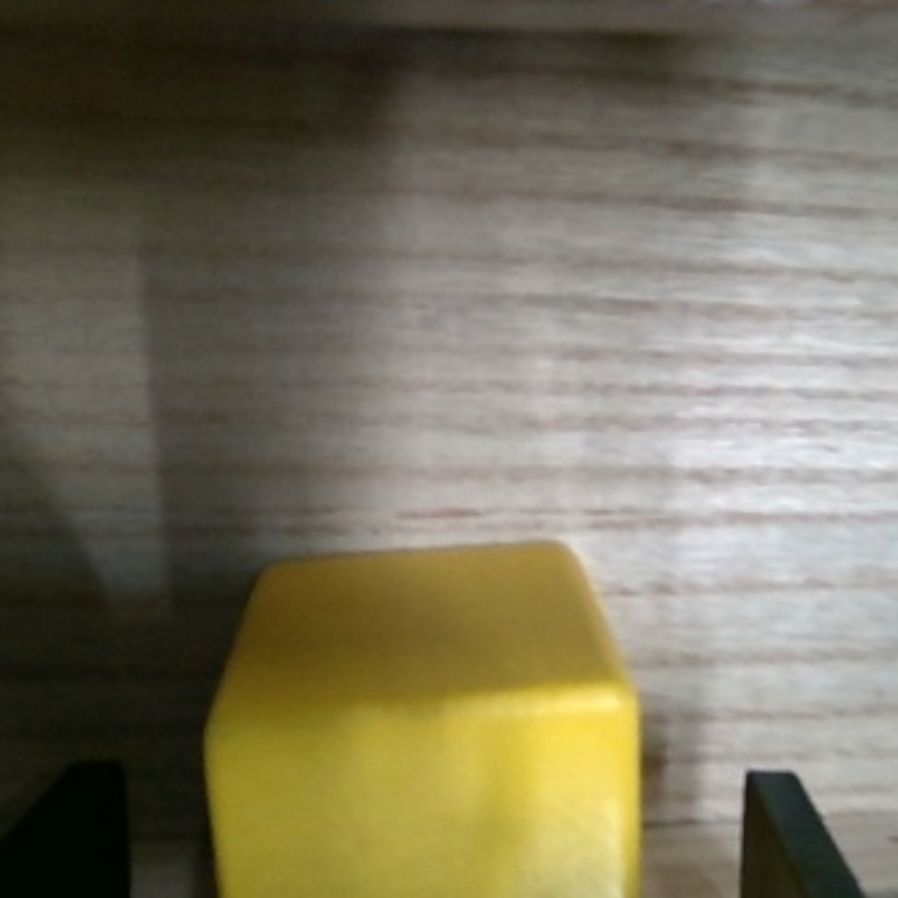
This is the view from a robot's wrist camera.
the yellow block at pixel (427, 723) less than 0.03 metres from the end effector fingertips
No.
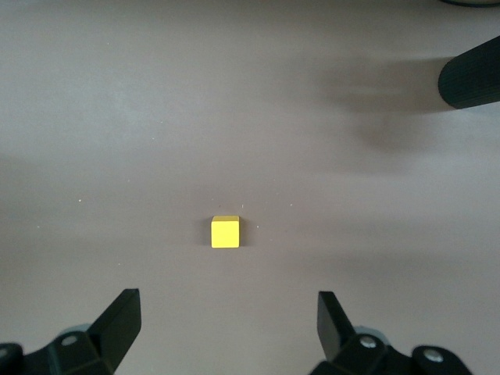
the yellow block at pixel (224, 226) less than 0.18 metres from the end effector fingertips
No.
